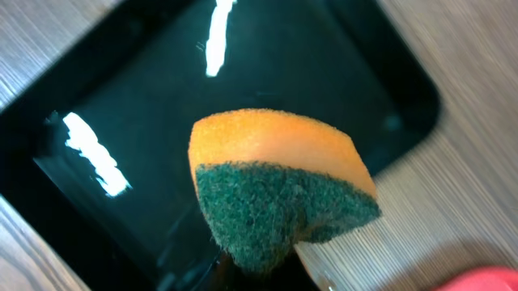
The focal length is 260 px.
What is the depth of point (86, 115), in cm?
20.7
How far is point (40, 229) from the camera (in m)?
0.187
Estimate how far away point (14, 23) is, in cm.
19.9
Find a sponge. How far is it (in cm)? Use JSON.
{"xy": [285, 186], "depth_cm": 6.8}
